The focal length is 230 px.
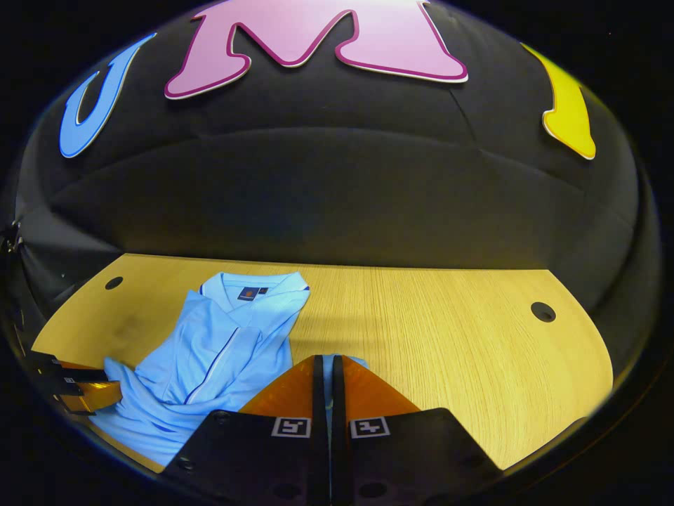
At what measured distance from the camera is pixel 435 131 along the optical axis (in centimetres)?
20.8

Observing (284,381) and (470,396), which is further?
(470,396)

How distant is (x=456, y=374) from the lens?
18.5 centimetres

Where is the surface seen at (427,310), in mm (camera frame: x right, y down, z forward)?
(127, 89, 285)

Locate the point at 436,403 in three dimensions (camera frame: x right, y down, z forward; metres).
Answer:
(0.100, 0.164, 0.157)

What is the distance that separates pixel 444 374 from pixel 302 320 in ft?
0.618

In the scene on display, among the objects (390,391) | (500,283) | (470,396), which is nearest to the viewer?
(390,391)

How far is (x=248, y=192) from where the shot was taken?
28.4cm

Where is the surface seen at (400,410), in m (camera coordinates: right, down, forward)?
(0.028, 0.075, 0.071)

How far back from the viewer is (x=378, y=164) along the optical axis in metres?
0.248

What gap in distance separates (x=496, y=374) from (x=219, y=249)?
18.94 inches

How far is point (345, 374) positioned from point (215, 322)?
0.218 meters

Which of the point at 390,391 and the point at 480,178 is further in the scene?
the point at 480,178

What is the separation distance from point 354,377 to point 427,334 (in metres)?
0.174

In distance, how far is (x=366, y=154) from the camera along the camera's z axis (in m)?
0.240

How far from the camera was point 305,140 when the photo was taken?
23.0 cm

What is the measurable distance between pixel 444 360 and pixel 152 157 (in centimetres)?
51.0

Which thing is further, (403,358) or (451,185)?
(451,185)

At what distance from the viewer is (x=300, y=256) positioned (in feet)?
1.233

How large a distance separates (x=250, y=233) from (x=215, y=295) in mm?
125

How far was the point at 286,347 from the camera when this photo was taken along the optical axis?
0.758 ft

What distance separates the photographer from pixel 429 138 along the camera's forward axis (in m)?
0.216

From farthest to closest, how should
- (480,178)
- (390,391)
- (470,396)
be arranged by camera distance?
1. (480,178)
2. (470,396)
3. (390,391)
